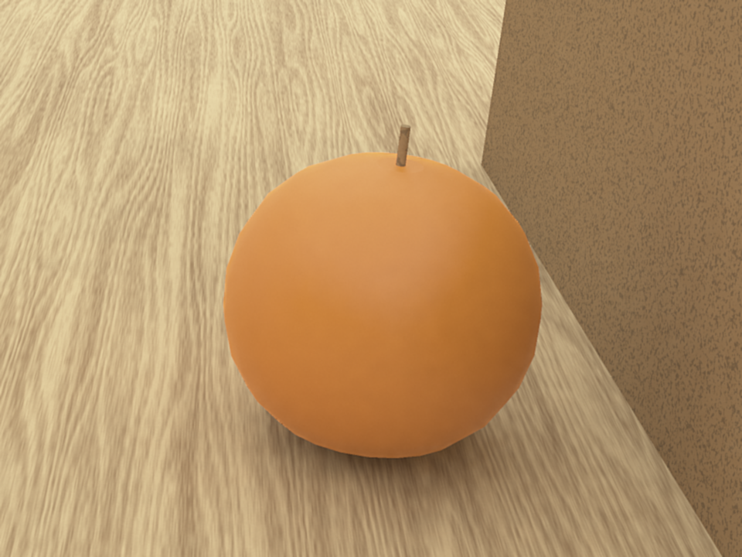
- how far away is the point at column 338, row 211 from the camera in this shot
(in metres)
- 0.365 m.
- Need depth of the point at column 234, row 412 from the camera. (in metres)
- 0.413 m.
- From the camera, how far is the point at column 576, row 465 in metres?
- 0.408 m.
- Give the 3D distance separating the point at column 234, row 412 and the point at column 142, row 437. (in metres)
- 0.029 m.
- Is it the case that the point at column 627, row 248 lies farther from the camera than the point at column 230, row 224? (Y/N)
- N.
